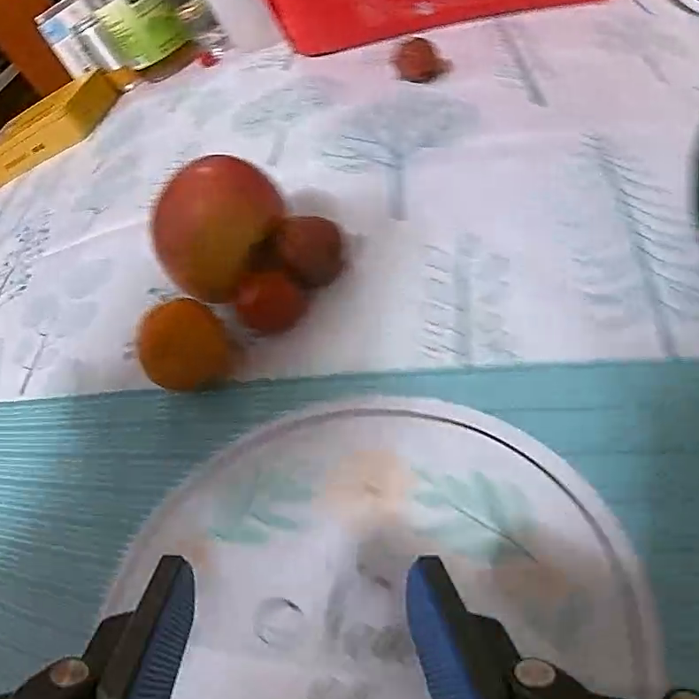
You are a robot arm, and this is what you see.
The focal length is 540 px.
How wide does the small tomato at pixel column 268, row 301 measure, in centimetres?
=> 2.9
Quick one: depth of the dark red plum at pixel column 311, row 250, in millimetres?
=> 222
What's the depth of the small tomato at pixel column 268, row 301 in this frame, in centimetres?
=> 22.4
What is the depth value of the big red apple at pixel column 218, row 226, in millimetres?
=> 213
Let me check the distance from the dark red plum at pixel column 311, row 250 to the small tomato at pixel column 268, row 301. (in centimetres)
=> 2.9
